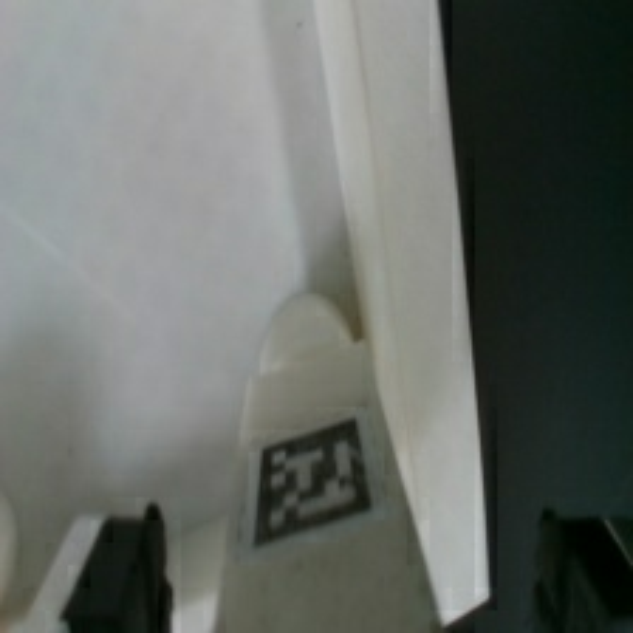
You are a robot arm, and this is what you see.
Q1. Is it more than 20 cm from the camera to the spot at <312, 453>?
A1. no

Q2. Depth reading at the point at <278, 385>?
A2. I'd say 10.8 cm.

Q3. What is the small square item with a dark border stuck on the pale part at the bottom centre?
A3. A fiducial marker tag

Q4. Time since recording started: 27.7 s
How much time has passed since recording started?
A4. 27.7 seconds

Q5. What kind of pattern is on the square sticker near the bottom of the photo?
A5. Black and white blocky squares

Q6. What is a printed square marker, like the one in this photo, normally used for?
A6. It lets a camera identify an object and track its position.

